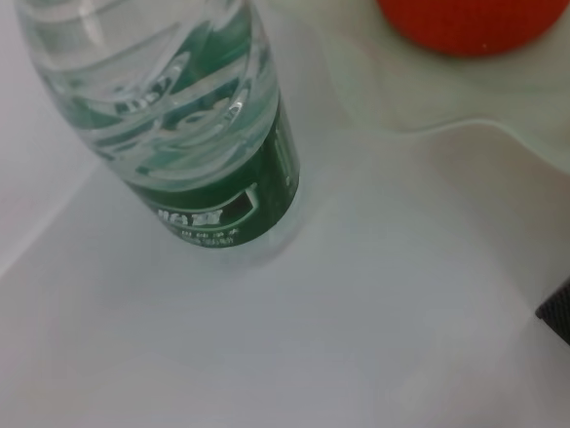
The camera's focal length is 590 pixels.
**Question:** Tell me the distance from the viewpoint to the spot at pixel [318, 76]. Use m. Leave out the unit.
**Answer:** 0.270

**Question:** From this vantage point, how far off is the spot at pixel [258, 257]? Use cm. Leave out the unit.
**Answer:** 24.3

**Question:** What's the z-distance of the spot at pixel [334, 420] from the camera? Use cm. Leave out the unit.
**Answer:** 21.6

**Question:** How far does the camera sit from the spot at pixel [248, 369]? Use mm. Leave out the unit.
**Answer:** 227

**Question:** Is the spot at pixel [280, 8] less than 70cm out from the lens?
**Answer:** yes

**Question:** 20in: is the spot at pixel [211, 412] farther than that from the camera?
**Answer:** no

